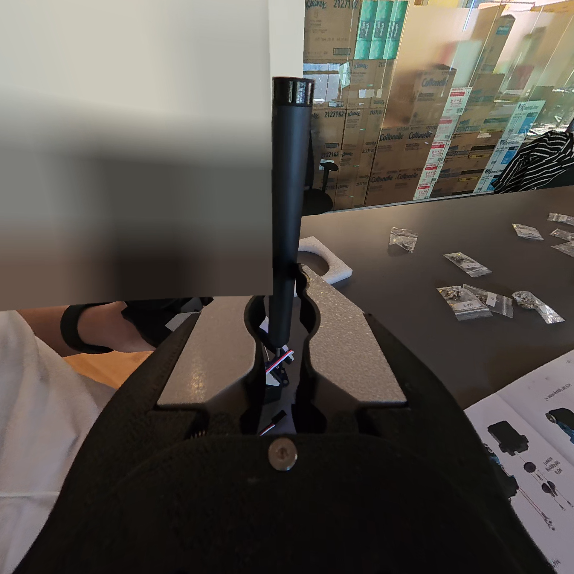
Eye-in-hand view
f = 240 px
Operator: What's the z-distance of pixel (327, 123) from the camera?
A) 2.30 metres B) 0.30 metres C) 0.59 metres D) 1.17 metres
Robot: A
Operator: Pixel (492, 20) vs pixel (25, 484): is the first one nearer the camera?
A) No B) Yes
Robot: A
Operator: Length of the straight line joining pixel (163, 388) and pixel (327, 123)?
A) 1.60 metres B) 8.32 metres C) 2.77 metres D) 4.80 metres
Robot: C
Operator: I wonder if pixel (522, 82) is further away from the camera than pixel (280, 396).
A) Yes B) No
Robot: A
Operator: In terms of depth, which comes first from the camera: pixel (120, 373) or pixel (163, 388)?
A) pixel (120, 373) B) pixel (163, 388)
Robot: B
